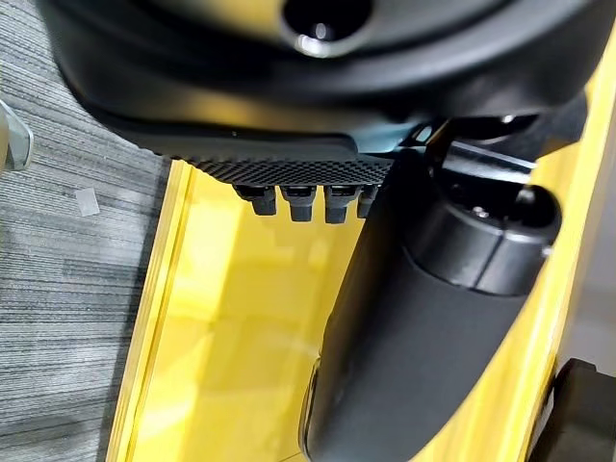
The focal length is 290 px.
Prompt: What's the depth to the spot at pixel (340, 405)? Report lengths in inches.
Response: 2.8

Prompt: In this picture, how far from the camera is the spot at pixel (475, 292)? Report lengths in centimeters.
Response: 5.0

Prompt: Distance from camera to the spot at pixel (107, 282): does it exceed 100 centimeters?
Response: Nope

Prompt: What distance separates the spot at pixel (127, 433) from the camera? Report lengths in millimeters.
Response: 395

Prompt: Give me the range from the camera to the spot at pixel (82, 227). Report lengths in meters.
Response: 0.468

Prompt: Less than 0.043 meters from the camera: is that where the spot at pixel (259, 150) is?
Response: Nope

